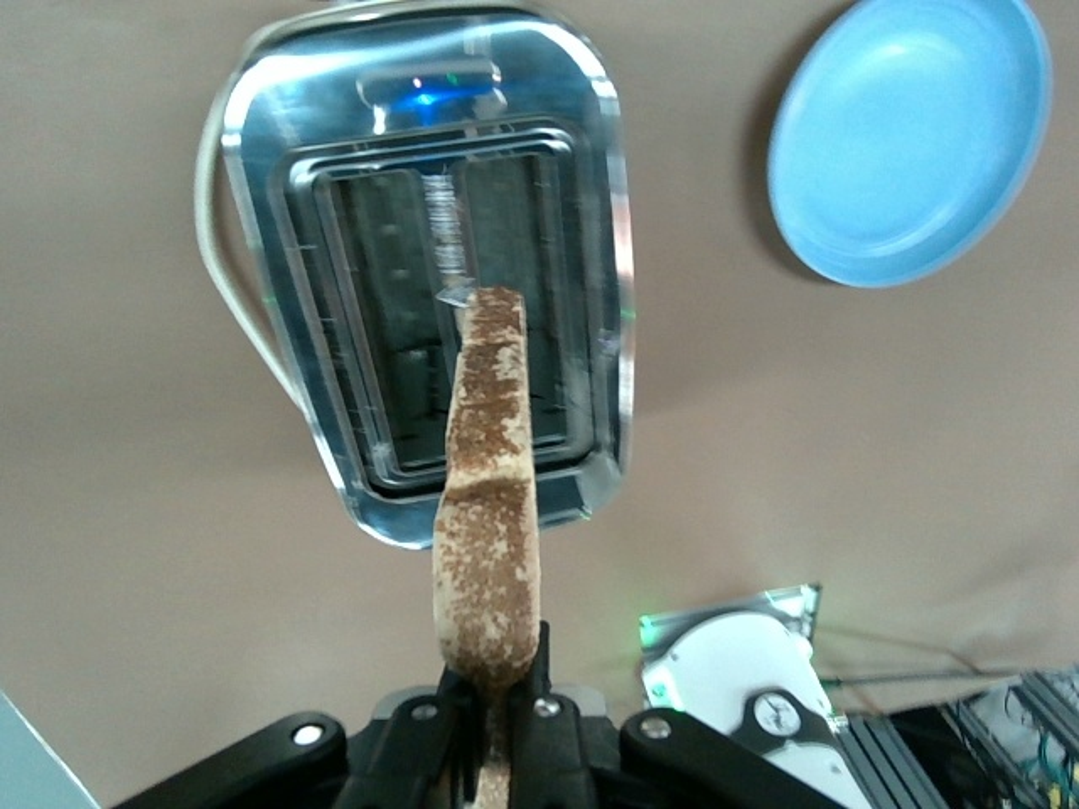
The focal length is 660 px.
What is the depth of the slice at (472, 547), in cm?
12.7
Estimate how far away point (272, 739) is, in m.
0.109
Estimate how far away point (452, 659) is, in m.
0.126
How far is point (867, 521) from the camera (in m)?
0.651
